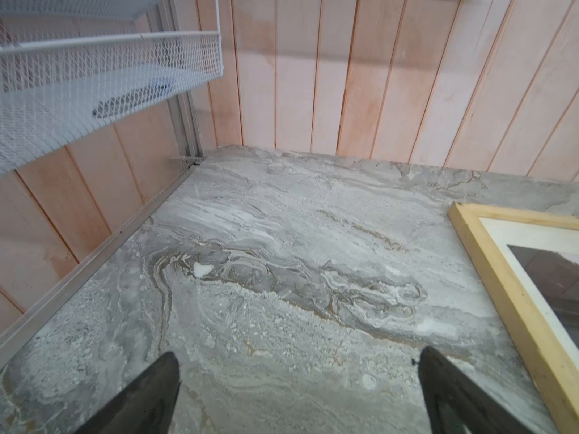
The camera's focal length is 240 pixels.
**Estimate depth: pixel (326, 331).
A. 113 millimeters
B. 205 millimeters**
B

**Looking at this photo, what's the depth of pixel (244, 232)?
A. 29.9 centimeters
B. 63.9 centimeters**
A

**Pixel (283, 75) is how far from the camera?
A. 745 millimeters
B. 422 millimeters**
B

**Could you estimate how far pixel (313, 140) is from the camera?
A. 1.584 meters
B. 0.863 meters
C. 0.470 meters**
C

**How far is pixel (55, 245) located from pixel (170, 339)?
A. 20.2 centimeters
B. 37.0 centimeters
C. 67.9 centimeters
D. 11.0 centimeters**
A

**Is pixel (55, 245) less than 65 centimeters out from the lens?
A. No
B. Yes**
B

